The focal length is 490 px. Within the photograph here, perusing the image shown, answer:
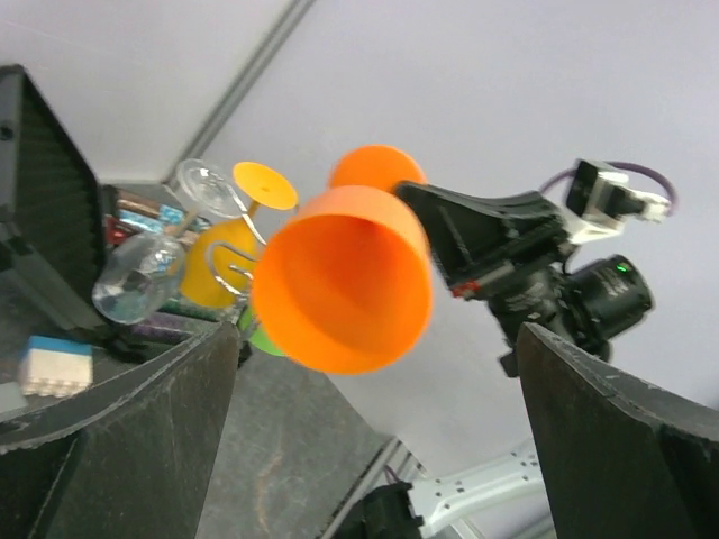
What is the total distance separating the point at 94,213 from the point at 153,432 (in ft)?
2.508

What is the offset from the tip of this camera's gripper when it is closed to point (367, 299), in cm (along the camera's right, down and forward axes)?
(-0.2, -0.4, 9.6)

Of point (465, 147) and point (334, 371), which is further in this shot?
point (465, 147)

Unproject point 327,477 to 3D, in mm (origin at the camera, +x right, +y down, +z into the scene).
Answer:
(-50, 333, 776)

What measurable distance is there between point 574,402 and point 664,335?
2.605 feet

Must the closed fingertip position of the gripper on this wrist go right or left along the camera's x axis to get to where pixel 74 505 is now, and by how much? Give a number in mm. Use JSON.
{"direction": "left", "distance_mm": 47}

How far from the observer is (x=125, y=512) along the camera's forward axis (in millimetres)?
84

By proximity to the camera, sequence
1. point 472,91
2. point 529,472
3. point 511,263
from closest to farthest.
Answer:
1. point 511,263
2. point 529,472
3. point 472,91

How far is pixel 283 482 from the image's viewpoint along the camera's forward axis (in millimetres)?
714

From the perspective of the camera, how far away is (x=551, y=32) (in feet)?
2.485

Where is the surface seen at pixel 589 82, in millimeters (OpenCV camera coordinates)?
(363, -296, 745)

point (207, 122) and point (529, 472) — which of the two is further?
point (207, 122)

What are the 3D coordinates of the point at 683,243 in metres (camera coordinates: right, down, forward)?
(0.504, -0.041, 0.724)

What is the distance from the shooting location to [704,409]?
8.0 cm

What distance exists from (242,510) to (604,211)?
1.860 feet

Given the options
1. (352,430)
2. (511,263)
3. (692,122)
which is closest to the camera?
(511,263)

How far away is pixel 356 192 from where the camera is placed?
0.244m

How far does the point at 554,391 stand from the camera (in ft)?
0.367

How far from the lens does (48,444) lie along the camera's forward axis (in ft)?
0.216

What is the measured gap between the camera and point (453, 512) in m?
0.615

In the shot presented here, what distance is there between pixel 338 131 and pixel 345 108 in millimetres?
45

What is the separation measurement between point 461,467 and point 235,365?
0.895m

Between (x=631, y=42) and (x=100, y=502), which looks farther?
(x=631, y=42)

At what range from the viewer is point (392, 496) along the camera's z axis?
0.634m

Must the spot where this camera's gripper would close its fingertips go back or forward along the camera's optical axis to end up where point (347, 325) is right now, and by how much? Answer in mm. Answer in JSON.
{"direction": "forward", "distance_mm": 95}

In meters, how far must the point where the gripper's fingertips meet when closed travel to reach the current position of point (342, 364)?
0.092

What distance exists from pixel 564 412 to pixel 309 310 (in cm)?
15.7
